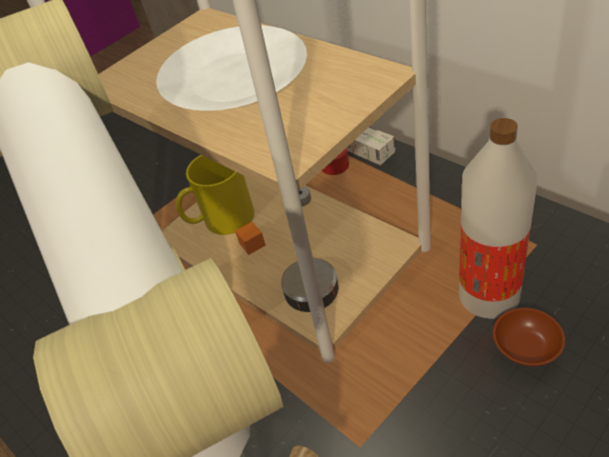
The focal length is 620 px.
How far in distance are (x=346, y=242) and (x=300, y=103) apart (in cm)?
32.1

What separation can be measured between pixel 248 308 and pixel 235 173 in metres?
0.218

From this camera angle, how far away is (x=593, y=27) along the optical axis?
1026mm

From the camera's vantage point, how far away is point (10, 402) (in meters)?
0.928

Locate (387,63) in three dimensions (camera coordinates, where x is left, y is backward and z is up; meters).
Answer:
(-0.106, -0.795, 0.211)

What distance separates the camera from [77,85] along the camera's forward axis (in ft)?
1.757

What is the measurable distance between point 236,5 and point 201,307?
0.267m

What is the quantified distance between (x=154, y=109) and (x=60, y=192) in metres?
0.389

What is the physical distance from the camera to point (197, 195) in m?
1.027

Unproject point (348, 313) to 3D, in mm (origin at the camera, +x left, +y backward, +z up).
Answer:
(-66, -923, -126)

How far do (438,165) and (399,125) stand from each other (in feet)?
1.266

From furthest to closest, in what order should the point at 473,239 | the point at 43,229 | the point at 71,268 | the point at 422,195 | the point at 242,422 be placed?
the point at 422,195 → the point at 473,239 → the point at 43,229 → the point at 71,268 → the point at 242,422

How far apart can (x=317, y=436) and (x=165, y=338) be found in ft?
1.674

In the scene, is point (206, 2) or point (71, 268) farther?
point (206, 2)

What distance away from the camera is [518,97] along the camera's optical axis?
1216 mm

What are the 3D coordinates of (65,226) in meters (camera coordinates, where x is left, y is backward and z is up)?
(0.164, -0.428, 0.002)

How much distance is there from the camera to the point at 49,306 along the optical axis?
1051 mm

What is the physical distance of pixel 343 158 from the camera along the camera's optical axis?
1.147 metres

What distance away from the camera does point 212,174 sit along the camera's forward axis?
109.0 centimetres

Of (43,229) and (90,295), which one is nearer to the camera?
(90,295)

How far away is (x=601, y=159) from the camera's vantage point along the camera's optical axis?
1175 mm

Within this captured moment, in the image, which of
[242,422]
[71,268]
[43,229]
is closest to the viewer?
[242,422]
